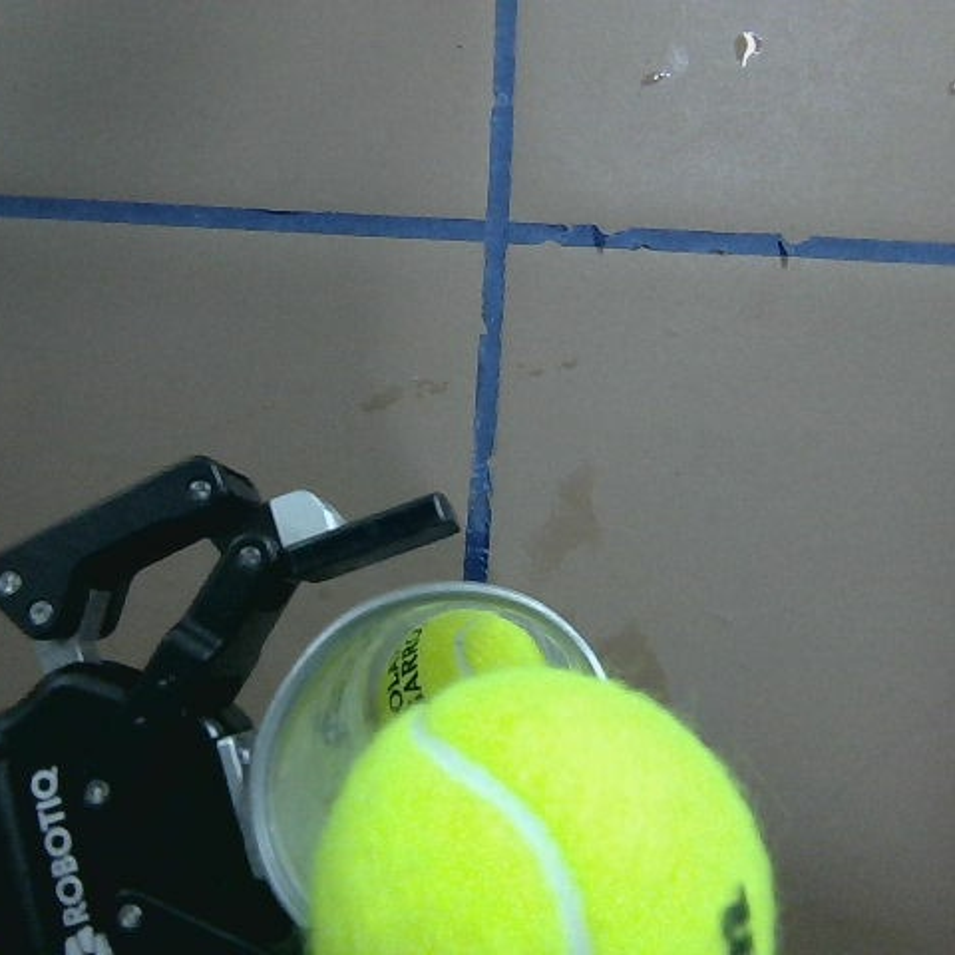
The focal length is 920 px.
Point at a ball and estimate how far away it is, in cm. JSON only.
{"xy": [536, 814], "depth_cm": 12.2}
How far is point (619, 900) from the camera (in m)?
0.12
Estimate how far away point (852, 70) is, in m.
0.41
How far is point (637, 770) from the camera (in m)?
0.13
